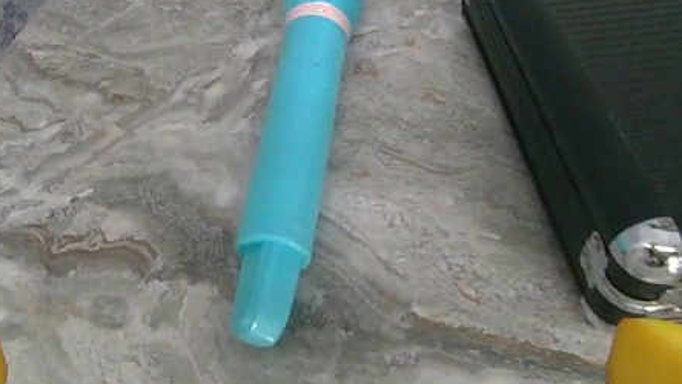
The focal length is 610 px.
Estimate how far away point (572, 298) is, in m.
0.24
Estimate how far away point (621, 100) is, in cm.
22.3
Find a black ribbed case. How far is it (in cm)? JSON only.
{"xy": [647, 69], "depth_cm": 23.1}
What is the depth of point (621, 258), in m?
0.19
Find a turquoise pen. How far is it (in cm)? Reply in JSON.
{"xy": [294, 139], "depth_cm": 27.3}
